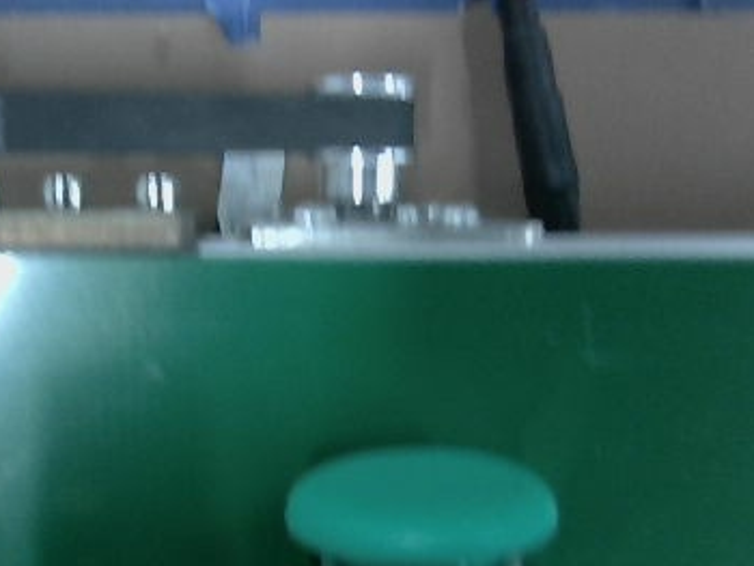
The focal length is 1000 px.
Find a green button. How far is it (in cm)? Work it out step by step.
Pixel: (395, 515)
Edges: (287, 516), (556, 516)
Size in the image = 556 - 287 = 269 px
Actual size ≈ 4.1 cm
Depth = focal length × actual size / size in the image = 1000 × 4.1 / 269 = 15.2 cm
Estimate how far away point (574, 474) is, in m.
0.163
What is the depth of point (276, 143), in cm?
17.3
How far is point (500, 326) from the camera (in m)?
0.157
